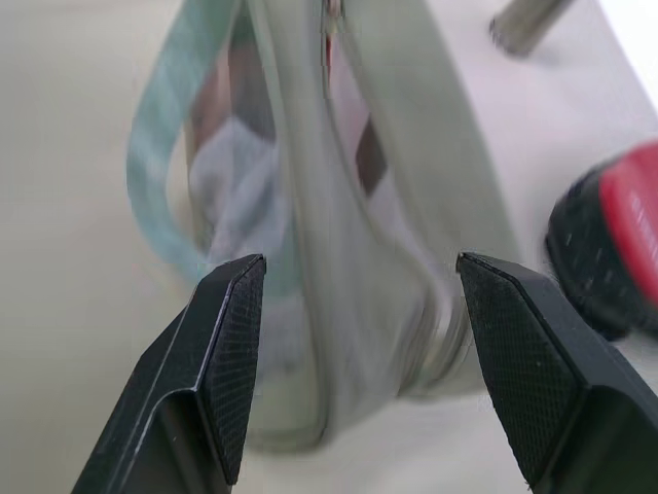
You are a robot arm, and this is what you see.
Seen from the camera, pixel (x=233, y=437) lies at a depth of 2.7 inches.
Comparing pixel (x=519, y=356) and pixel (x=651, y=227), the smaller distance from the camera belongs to pixel (x=519, y=356).
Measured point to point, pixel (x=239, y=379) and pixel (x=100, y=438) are 1.0 inches apart.
